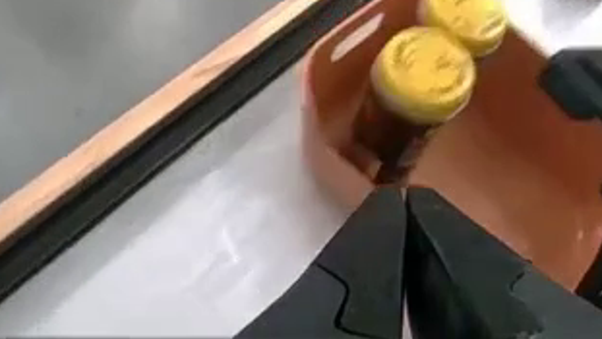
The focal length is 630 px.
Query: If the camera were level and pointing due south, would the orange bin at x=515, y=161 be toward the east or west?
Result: west
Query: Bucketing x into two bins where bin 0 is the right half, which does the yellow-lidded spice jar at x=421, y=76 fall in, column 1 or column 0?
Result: column 0
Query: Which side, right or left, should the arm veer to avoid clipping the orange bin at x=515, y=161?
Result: left
